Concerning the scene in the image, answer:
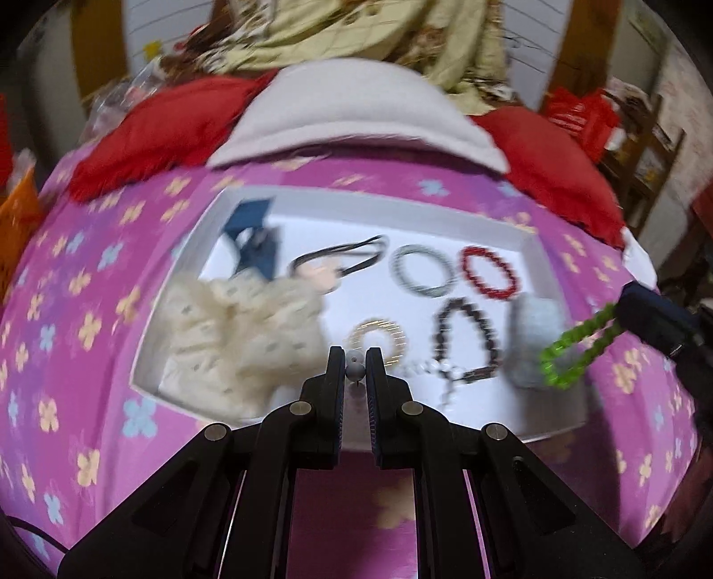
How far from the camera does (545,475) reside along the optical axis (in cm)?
4.4

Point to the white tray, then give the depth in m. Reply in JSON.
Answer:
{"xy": [364, 286], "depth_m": 0.228}

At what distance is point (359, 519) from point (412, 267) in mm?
209

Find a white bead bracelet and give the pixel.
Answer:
[355, 371]

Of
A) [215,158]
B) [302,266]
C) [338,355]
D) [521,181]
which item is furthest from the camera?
[521,181]

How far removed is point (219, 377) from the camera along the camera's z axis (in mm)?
149

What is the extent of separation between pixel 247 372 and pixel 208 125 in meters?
0.373

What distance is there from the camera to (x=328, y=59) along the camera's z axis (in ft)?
1.173

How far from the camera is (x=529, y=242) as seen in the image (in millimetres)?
257

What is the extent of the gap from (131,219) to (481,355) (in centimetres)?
41.5

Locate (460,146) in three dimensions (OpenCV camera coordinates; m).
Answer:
(0.151, -0.203, 0.324)

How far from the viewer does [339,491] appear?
0.140 m

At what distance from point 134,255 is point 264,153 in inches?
8.06

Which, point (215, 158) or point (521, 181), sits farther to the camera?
point (521, 181)

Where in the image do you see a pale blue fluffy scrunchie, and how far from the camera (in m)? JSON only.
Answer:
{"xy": [533, 339], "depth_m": 0.178}

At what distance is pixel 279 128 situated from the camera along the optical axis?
30.2cm

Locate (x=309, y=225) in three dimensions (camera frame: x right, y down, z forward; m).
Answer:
(-0.043, -0.065, 0.265)

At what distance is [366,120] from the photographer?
0.305 metres

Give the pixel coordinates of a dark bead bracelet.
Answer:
(464,339)

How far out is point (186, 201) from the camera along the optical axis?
27.3 centimetres

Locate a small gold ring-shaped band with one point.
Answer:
(379, 336)

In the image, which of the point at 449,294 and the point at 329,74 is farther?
the point at 329,74
